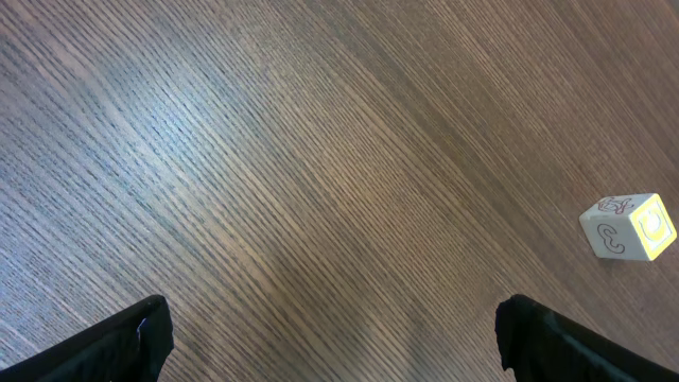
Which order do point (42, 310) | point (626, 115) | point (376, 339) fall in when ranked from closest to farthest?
point (42, 310)
point (376, 339)
point (626, 115)

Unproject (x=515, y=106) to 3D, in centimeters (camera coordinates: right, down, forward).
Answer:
(11.2, -5.5, 22.0)

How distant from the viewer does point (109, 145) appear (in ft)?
0.478

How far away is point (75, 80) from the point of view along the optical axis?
145 mm

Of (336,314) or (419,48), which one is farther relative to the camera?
(419,48)

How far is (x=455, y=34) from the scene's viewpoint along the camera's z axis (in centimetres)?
21.3

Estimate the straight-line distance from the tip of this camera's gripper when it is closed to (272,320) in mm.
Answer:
73

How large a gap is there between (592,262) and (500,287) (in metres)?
0.077

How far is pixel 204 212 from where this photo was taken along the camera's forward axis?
0.506 ft

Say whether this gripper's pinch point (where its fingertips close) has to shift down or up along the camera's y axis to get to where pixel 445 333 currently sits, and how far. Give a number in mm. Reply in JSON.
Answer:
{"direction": "down", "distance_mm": 42}

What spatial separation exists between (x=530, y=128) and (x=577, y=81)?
0.062m

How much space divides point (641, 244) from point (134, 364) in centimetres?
24.6

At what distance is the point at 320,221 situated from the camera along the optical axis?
17.0 centimetres

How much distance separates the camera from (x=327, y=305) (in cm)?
16.6

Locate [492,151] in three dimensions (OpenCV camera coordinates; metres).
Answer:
(0.092, -0.025, 0.209)

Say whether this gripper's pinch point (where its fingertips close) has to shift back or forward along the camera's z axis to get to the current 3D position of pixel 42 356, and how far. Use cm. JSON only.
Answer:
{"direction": "back", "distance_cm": 3.4}

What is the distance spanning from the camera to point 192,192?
0.504 ft

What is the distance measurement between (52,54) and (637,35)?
15.02 inches

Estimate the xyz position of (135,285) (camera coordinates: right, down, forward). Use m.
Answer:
(-0.085, 0.039, 0.142)

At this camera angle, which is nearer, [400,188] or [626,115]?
[400,188]

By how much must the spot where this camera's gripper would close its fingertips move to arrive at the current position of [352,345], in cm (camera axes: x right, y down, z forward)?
(0.7, 4.1, 7.2)

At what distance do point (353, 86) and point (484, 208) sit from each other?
0.338ft

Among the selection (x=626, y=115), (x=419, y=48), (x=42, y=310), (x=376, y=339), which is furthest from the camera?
(x=626, y=115)

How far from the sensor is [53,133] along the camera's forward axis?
0.140 meters

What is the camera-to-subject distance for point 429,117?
19.9 centimetres

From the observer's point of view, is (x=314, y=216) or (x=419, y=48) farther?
(x=419, y=48)
